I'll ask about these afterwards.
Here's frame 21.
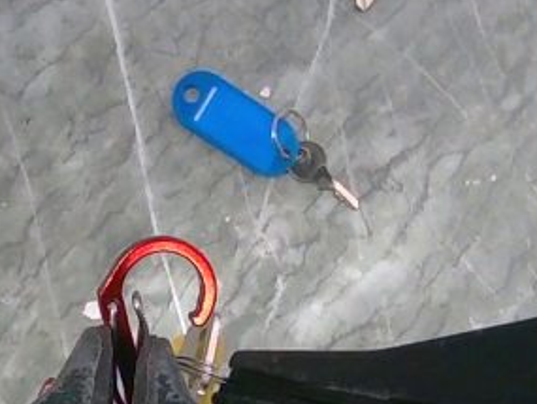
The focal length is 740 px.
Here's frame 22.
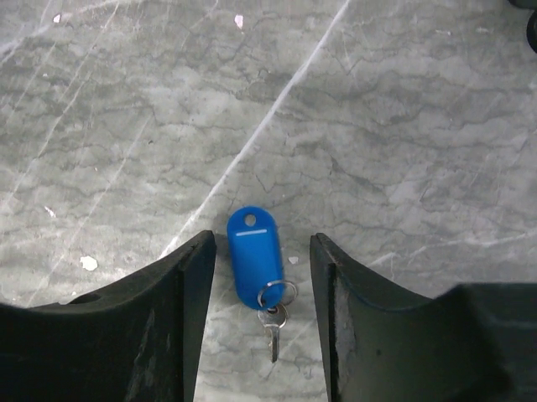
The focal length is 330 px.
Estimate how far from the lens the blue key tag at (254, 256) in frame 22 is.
about 5.9 inches
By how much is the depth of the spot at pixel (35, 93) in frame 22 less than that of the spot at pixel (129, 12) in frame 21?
4.3 inches
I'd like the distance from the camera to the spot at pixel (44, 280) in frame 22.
about 6.3 inches
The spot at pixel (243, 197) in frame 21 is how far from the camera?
about 10.3 inches
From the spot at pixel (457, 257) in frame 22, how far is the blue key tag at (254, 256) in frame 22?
about 3.7 inches
